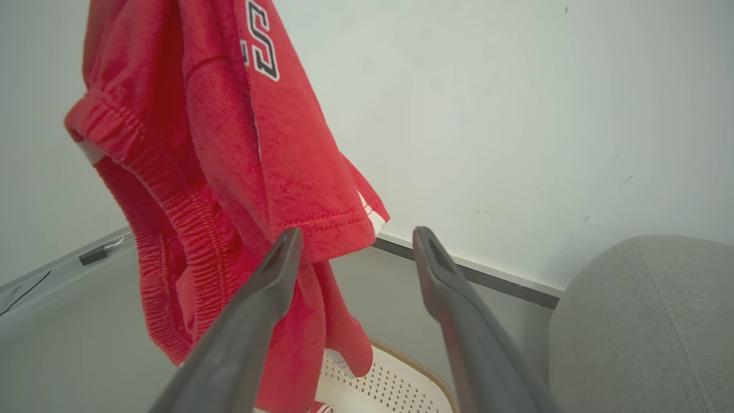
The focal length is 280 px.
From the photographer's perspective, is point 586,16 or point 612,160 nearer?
point 586,16

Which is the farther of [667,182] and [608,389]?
[667,182]

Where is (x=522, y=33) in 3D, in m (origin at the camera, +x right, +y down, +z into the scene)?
(0.257, -0.325, 0.443)

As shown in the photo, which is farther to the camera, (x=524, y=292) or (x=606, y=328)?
(x=524, y=292)

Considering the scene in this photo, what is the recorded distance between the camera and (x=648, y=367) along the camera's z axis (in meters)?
0.27

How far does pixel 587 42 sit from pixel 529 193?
0.866ft

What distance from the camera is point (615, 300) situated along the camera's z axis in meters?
0.37

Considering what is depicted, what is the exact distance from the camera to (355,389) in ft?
1.61

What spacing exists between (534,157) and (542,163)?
0.061ft

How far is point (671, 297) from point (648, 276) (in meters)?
0.05

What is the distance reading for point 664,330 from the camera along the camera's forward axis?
0.28 meters

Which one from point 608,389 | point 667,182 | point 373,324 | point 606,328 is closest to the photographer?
point 608,389

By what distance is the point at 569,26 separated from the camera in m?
0.41

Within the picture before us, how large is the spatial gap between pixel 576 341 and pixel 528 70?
0.46m

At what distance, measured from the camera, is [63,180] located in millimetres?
548

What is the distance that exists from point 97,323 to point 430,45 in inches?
36.60

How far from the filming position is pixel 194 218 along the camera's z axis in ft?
0.47

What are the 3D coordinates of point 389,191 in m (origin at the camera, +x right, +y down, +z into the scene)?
(0.055, -0.097, 0.723)

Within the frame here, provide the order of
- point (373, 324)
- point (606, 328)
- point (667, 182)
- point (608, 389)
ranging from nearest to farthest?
point (608, 389) < point (606, 328) < point (667, 182) < point (373, 324)

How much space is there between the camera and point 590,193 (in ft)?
1.64

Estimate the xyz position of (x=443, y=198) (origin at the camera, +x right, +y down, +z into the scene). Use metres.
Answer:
(0.180, -0.070, 0.655)

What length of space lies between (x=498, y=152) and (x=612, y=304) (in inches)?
12.82

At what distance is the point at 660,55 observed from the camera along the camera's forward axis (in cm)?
36.9
